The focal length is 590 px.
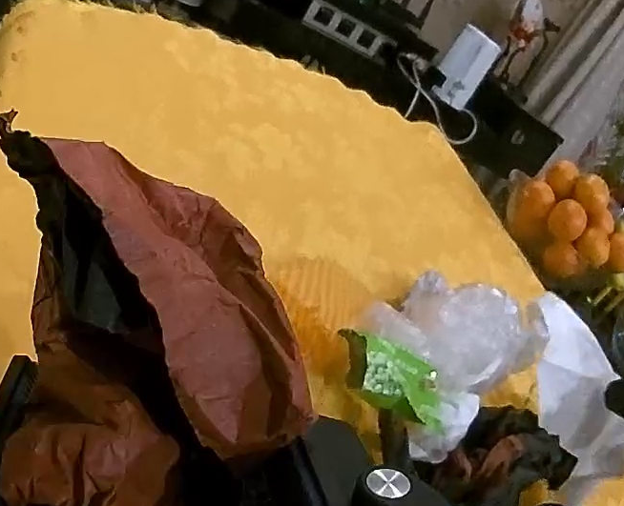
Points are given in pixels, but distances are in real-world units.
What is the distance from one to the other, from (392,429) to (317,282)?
9.7cm

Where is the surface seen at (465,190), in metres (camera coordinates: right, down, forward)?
(0.210, -0.081, 0.777)

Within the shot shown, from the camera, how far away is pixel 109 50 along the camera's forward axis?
1.561ft

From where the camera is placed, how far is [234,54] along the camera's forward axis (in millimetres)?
652

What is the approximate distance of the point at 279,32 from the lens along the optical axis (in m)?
1.420

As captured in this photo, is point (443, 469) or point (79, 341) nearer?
point (79, 341)

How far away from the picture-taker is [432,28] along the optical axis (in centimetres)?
208.5

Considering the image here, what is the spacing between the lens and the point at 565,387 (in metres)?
0.312

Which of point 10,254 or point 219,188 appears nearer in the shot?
point 10,254

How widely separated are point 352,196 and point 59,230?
45.0 cm

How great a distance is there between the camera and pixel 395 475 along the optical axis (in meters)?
0.085

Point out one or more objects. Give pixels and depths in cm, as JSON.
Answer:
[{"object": "green wrapper", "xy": [398, 382], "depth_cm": 28.6}, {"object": "crumpled brown paper", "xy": [150, 349], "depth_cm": 9.0}, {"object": "yellow-clothed table", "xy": [236, 130], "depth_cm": 49.3}]

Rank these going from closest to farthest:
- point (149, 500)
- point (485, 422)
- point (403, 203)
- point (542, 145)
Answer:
point (149, 500)
point (485, 422)
point (403, 203)
point (542, 145)

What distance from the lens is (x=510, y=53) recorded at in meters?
1.971

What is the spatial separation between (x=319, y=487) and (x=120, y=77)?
1.422 ft

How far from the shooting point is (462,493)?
26.9 cm

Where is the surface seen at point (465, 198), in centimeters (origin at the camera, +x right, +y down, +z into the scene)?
(20.1, -6.7, 74.7)

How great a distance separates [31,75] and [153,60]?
0.156m
